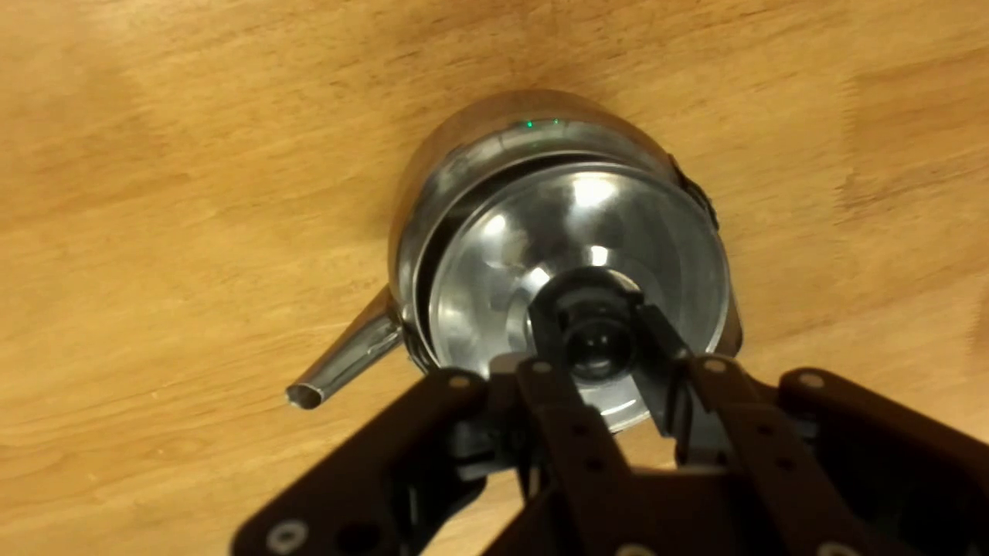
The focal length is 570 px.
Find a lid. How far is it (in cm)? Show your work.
Position in the image: (582, 215)
Edge pixels: (434, 280), (721, 247)
Size in the image = sqrt((721 - 434)^2 + (280 - 247)^2) = 289 px
Actual size: about 8.8 cm
Distance = focal length * actual size / size in the image = 570 * 8.8 / 289 = 17.4 cm
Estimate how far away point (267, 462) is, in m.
0.30
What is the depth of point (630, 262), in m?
0.17
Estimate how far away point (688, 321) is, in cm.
18.0
